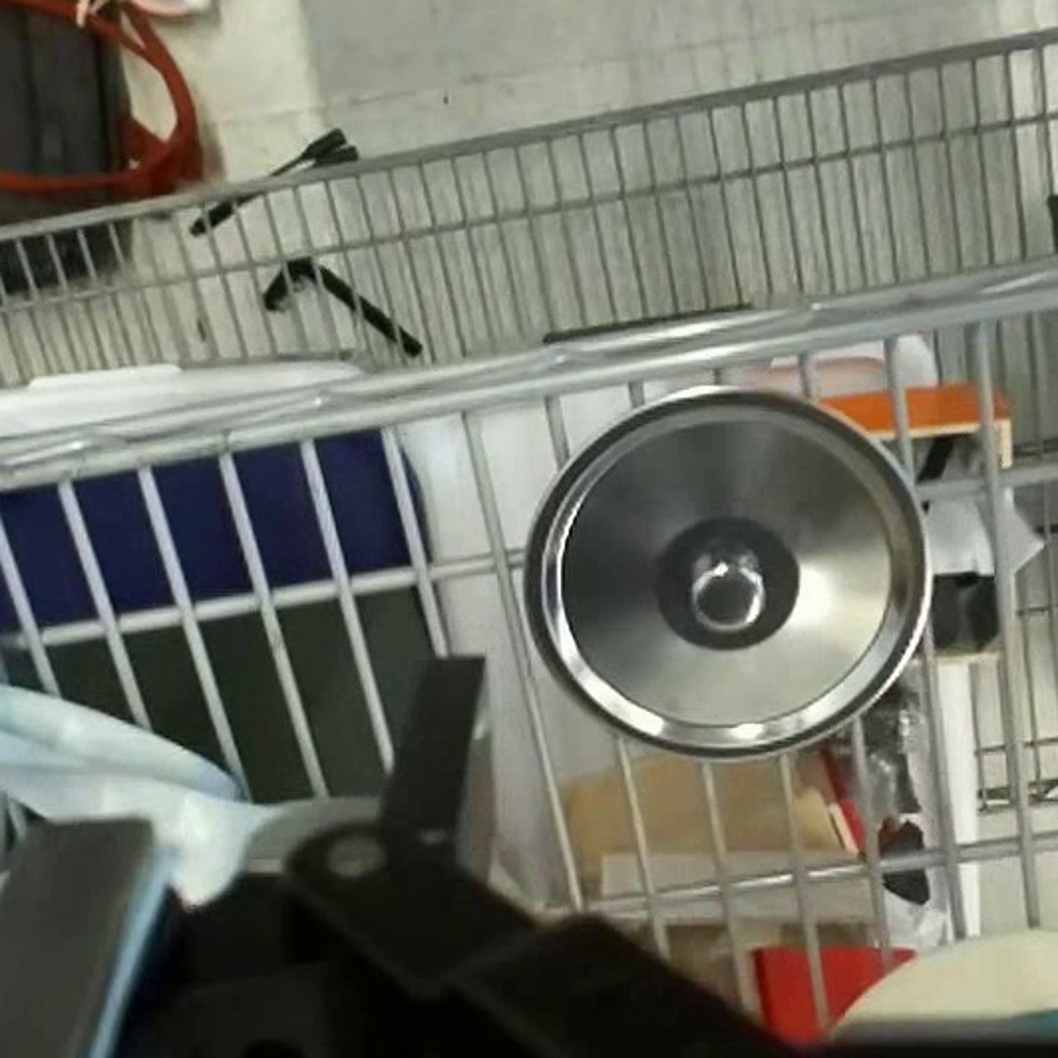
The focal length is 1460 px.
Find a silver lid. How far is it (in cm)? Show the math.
Position in the image: (732, 561)
Edge pixels: (528, 572), (927, 572)
Size in the image = 927 - 528 = 399 px
Actual size ≈ 9.4 cm
Depth = focal length · actual size / size in the image = 1460 · 9.4 / 399 = 34.4 cm
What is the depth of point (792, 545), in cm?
34.7
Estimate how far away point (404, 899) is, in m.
0.107
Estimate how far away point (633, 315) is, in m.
1.047
